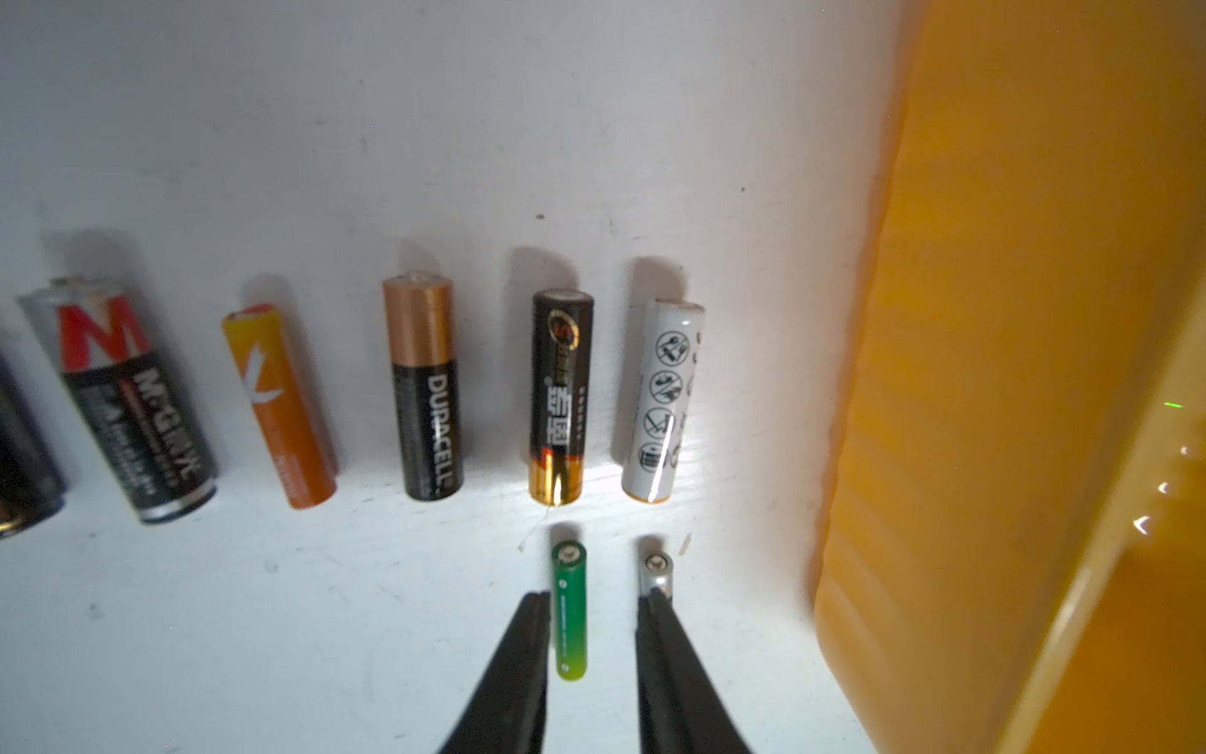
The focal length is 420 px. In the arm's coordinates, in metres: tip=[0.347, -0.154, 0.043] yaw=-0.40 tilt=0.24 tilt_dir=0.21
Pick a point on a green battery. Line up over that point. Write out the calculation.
Green battery: at (567, 553)
Spot straight below the gripper: (577, 519)
Gap right in the image ≈ -0.004 m
Gap up in the image ≈ -0.007 m
Image right, in the arm's axes = (cos(yaw), sin(yaw)) = (cos(-0.40), sin(-0.40)) = (0.921, -0.389)
Image up, in the arm's axes = (-sin(yaw), cos(yaw)) = (0.389, 0.921)
Move = gap right × image right + gap up × image up = -0.004 × (0.921, -0.389) + (-0.007) × (0.389, 0.921) = (-0.006, -0.005) m
Goal = tip + move = (0.347, -0.154) + (-0.006, -0.005) = (0.341, -0.159) m
Length of the move = √((-0.006)² + (-0.005)²) = 0.008 m
Lined up before moving (within 0.02 m)? 0.008 < 0.02, so yes
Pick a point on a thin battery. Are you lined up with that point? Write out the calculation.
Thin battery: at (424, 394)
Spot straight below the gripper: (577, 519)
Gap right in the image ≈ -0.034 m
Gap up in the image ≈ 0.044 m
Image right, in the arm's axes = (cos(yaw), sin(yaw)) = (cos(-0.40), sin(-0.40)) = (0.921, -0.389)
Image up, in the arm's axes = (-sin(yaw), cos(yaw)) = (0.389, 0.921)
Move = gap right × image right + gap up × image up = -0.034 × (0.921, -0.389) + 0.044 × (0.389, 0.921) = (-0.014, 0.054) m
Goal = tip + move = (0.347, -0.154) + (-0.014, 0.054) = (0.333, -0.100) m
Length of the move = √((-0.014)² + 0.054²) = 0.056 m
Lined up (within 0.02 m)? 0.056 ≥ 0.02, so no
